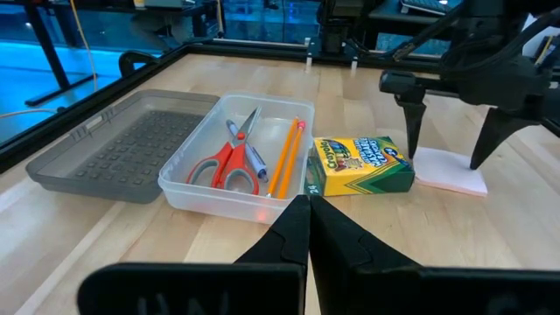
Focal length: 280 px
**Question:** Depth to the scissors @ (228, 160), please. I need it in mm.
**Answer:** Approx. 326 millimeters.

